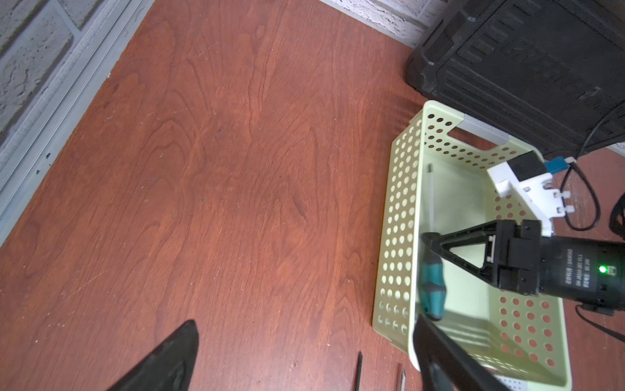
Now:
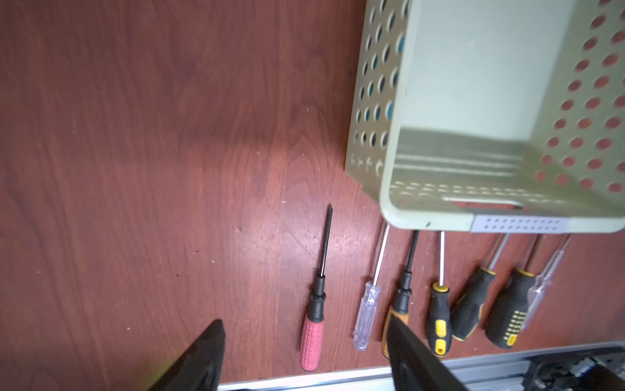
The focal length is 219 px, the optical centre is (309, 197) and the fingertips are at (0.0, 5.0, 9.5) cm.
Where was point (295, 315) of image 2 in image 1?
out of view
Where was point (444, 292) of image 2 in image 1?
out of view
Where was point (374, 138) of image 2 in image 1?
[397, 309]
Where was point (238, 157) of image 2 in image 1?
[304, 306]
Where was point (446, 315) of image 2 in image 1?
out of view
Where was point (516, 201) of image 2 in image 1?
[492, 365]
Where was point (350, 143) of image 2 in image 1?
[376, 307]
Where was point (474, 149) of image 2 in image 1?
[455, 321]
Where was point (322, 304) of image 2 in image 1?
out of view
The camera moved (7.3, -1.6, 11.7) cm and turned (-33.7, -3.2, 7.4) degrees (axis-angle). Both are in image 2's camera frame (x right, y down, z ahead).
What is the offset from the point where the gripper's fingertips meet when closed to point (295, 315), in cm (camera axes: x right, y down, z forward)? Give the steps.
In image 1: out of view, so can't triangulate
Estimated depth ≈ 22.9 cm
Right of the camera ≈ -1.5 cm
Down from the camera ≈ 11.5 cm
From the fingertips = (right, down, depth) - fingertips = (-1.5, 11.5, 22.9) - (0.0, 5.0, 9.5) = (-1.5, 6.5, 13.4) cm
Would closing now pinch that exact spot? no
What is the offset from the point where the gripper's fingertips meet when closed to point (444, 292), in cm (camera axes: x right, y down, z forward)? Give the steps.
In image 1: out of view, so can't triangulate
Estimated depth ≈ 23.9 cm
Right of the camera ≈ 14.8 cm
Down from the camera ≈ 9.6 cm
From the fingertips = (right, down, depth) - fingertips = (14.8, 9.6, 23.9) - (0.0, 5.0, 9.5) = (14.8, 4.6, 14.4) cm
Would closing now pinch that exact spot? no
